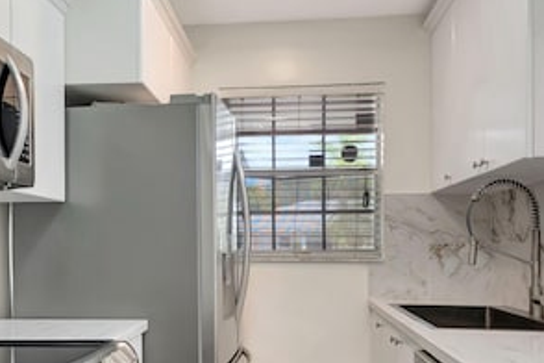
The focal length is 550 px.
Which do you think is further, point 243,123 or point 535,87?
point 243,123

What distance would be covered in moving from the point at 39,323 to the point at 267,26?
206 cm

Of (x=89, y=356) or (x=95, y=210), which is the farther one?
(x=95, y=210)

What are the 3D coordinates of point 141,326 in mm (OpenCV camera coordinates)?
(-477, 530, 1916)

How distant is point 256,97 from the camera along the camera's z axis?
10.5ft

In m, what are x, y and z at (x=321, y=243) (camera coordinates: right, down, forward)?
(0.27, 0.36, 3.09)

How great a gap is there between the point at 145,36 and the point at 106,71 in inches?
8.9

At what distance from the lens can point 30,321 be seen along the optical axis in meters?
1.94

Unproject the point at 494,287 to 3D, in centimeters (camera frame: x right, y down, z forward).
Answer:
(115, 57, 292)

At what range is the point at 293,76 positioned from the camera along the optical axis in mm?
3191

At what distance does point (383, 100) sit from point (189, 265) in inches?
64.9

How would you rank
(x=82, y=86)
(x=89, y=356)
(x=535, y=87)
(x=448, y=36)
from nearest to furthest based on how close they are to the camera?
(x=89, y=356) < (x=535, y=87) < (x=82, y=86) < (x=448, y=36)

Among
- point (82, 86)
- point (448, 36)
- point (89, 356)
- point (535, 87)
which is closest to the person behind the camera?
point (89, 356)

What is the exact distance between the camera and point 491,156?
2.17 m

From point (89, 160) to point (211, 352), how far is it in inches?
34.2

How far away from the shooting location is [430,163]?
3079mm

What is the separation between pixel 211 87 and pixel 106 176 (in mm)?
1267

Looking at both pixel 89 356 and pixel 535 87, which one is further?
pixel 535 87

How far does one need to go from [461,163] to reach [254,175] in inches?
45.1

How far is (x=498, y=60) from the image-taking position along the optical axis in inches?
84.0

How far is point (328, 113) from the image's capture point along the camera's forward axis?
3208 millimetres

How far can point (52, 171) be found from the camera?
196 centimetres

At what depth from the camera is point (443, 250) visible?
2988 mm
